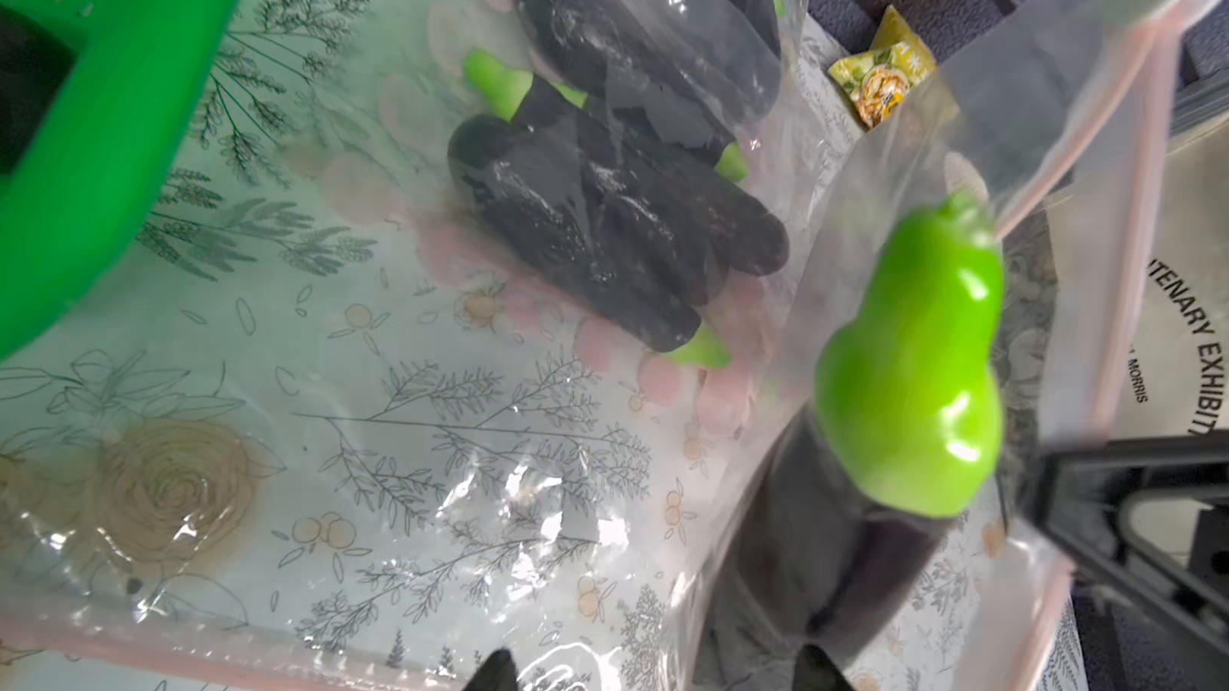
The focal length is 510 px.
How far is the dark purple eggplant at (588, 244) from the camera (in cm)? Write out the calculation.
Physical span ≈ 15.4 cm
Opposite edges: (465, 121), (708, 364)
Apparent span = √((708 − 465)² + (364 − 121)²) = 344 px
Distance from the camera = focal length × physical span ÷ apparent span = 510 × 15.4 ÷ 344 = 22.8 cm
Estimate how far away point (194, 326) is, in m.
0.170
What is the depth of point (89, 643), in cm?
14.2
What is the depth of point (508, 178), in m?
0.207
